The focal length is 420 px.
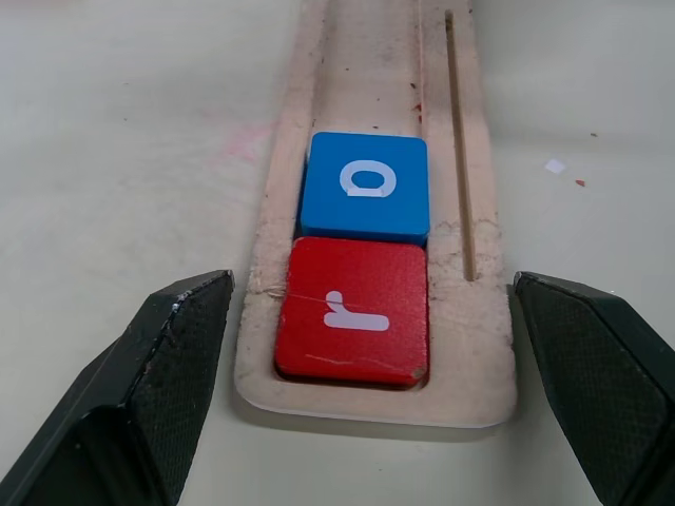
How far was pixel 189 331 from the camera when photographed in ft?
0.25

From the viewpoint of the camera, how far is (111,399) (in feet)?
0.19

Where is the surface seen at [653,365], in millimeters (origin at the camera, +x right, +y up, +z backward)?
(47, -16, -61)

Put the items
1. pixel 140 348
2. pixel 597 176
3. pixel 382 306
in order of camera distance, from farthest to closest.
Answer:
pixel 597 176
pixel 382 306
pixel 140 348

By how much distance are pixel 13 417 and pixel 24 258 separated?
0.04 metres

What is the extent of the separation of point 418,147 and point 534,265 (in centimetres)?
4.2

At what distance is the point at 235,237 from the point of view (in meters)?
0.10

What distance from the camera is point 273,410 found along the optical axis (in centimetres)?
8.4

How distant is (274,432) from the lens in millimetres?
83

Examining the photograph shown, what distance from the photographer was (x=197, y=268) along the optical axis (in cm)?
9.9

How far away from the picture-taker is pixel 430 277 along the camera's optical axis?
9.7 cm

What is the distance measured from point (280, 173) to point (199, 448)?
2.68 inches

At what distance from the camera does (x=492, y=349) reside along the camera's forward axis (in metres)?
0.09

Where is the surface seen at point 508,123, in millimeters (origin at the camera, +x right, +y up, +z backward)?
(52, 40, -123)

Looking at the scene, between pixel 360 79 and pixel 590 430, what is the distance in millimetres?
110

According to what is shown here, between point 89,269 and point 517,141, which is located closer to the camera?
point 89,269

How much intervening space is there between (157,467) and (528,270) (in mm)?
89

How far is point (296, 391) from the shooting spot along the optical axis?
0.278ft

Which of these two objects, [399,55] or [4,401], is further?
[399,55]

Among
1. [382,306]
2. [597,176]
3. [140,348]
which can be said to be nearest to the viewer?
[140,348]

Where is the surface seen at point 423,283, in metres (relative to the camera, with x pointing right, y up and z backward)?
(0.019, -0.006, -0.093)

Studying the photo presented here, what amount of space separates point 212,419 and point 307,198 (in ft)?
0.18
